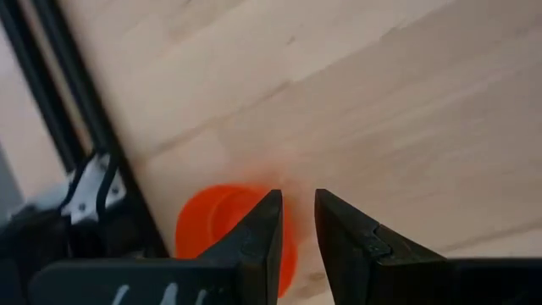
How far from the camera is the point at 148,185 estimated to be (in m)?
0.292

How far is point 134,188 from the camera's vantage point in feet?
0.949

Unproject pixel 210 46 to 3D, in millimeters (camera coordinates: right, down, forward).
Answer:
(-60, -105, 262)

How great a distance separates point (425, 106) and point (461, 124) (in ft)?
0.107

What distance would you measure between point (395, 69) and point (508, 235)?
16.7 cm

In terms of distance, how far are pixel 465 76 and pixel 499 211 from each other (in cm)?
11.5

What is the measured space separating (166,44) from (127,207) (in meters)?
0.171

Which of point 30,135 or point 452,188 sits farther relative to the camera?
point 30,135

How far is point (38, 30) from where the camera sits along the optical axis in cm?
28.5

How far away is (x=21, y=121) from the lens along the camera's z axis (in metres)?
0.299

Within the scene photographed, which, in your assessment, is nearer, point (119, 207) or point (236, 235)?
point (236, 235)

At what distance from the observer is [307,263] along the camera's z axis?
26.3 cm

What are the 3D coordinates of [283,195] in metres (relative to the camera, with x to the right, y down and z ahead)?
(0.010, 0.038, 0.262)

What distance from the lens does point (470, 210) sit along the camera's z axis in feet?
0.755

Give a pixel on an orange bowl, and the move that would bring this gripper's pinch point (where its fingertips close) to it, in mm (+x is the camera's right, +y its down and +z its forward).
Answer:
(218, 222), offset (-64, 48, 164)

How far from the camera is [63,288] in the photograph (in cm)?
3.5

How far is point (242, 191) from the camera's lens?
26.7cm

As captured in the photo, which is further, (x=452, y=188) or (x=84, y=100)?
(x=84, y=100)
